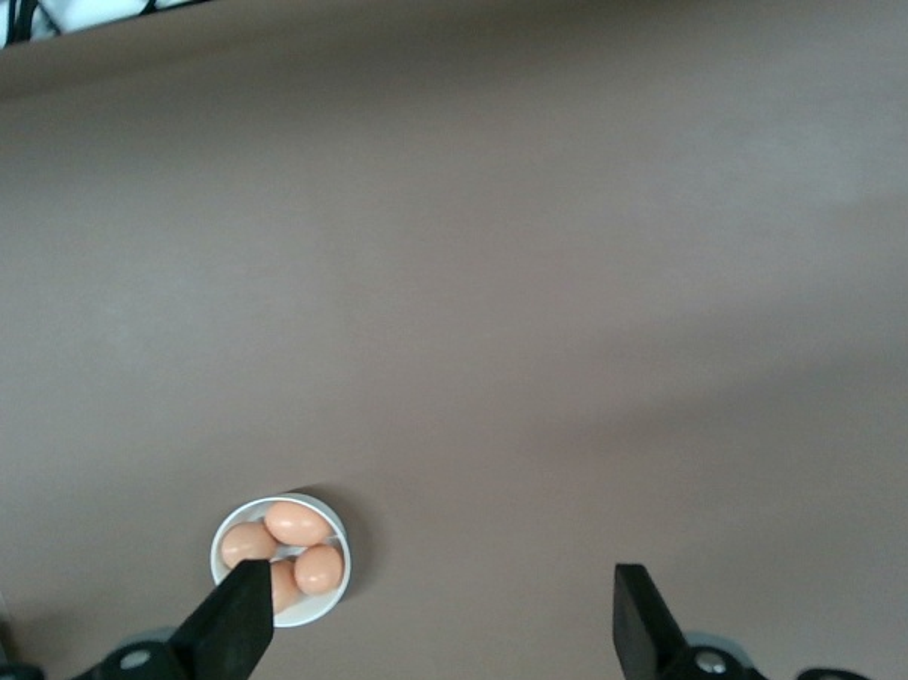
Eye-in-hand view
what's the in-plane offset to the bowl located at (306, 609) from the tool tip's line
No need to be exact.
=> Left: 6 inches / down: 8 inches.
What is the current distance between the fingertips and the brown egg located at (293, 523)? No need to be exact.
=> 15 inches.
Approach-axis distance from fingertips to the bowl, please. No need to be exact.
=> 13 inches.
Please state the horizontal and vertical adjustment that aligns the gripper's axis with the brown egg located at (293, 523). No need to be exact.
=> Left: 6 inches / down: 5 inches.
